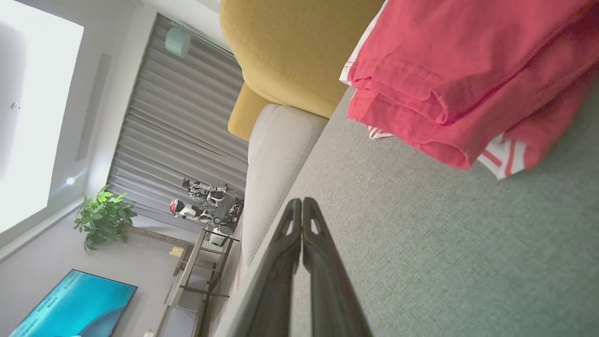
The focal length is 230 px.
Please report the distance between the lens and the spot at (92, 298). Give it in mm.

The spot at (92, 298) sits about 2300 millimetres away.

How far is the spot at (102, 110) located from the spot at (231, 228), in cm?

I get 249.9 centimetres.

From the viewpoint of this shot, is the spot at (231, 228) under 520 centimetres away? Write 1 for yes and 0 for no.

1

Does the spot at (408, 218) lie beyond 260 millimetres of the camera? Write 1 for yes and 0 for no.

0

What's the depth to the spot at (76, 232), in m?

It's roughly 2.945 metres from the lens.

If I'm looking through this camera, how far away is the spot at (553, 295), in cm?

Close to 10.0 centimetres.

